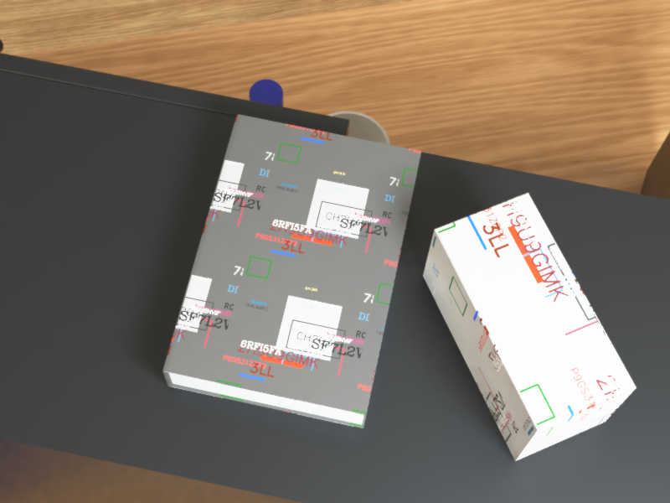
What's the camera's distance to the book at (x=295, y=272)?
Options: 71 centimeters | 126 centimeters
71 centimeters
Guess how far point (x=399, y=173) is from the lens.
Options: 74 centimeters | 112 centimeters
74 centimeters
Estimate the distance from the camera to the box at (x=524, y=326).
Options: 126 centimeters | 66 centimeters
66 centimeters
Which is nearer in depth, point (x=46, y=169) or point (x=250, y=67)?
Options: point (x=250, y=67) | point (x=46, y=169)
point (x=46, y=169)
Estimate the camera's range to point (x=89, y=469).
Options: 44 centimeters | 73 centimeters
73 centimeters
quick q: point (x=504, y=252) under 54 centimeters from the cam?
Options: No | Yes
No
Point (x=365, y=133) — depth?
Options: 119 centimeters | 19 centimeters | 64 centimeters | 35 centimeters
119 centimeters
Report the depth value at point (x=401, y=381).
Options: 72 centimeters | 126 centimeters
72 centimeters
